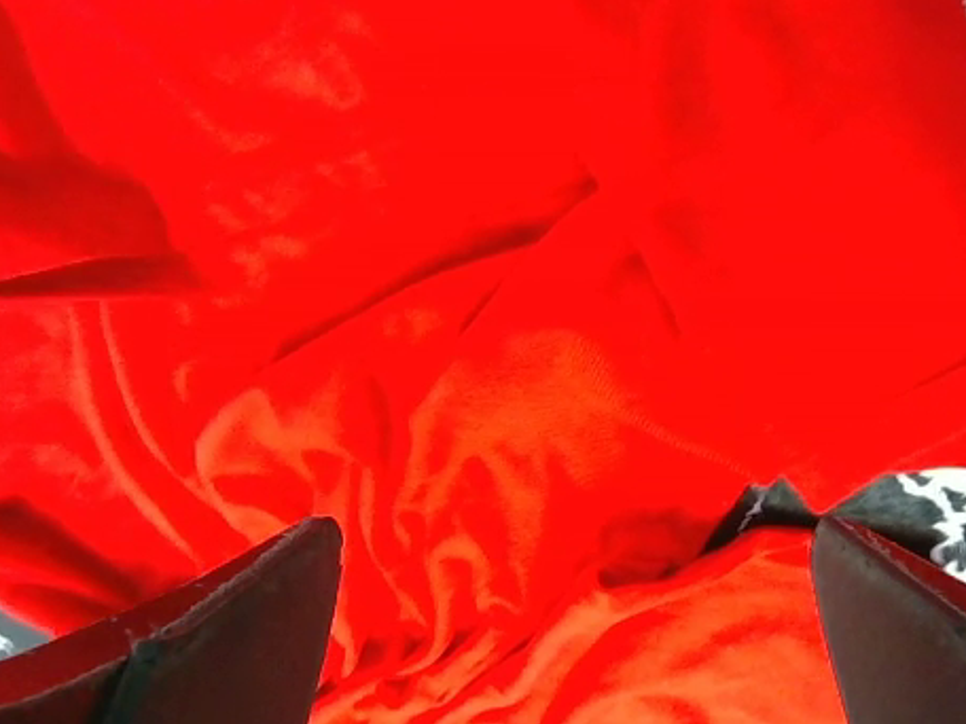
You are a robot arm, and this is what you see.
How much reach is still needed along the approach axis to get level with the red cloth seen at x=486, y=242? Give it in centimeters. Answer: Something like 9.8 centimeters.
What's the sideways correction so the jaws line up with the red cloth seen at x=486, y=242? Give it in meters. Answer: Estimate: 0.023 meters left.
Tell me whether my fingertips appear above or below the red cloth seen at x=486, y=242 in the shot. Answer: The fingertips appear below the red cloth seen at x=486, y=242 in the shot.
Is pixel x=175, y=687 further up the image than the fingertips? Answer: No.
